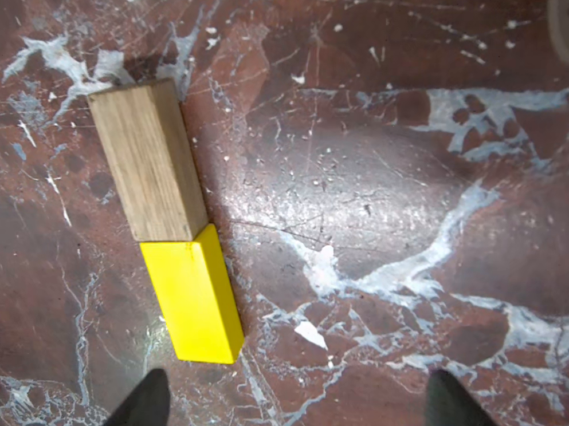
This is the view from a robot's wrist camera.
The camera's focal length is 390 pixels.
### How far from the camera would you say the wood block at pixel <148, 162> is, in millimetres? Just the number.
148

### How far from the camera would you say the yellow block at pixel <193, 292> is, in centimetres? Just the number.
16.6

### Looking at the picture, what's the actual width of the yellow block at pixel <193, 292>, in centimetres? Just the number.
3.3

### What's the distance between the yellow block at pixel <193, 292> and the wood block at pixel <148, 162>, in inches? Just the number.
2.2

